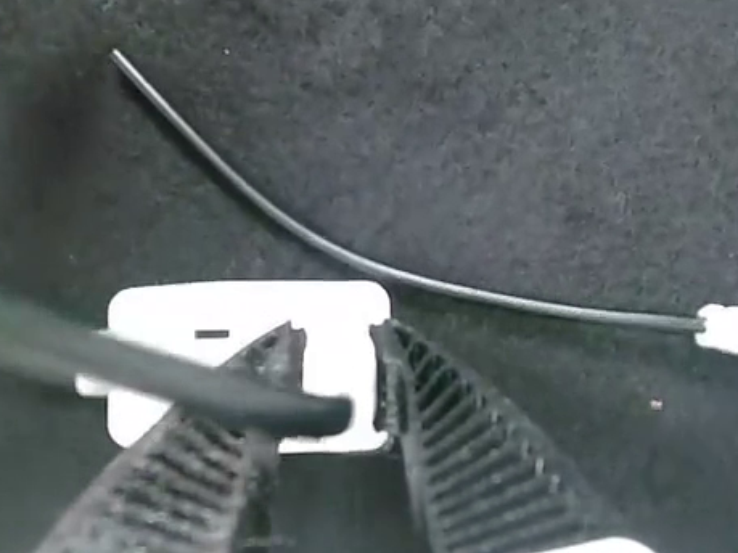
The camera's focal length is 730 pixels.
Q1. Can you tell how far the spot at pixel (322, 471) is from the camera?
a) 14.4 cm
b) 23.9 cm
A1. a) 14.4 cm

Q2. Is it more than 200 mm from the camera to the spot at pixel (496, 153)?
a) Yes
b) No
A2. b) No

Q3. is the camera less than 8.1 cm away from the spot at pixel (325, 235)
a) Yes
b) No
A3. b) No

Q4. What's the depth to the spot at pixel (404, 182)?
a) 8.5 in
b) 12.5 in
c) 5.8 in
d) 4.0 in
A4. c) 5.8 in

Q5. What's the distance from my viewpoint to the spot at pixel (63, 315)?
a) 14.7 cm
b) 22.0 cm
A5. a) 14.7 cm

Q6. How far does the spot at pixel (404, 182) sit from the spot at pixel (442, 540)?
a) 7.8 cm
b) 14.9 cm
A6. a) 7.8 cm

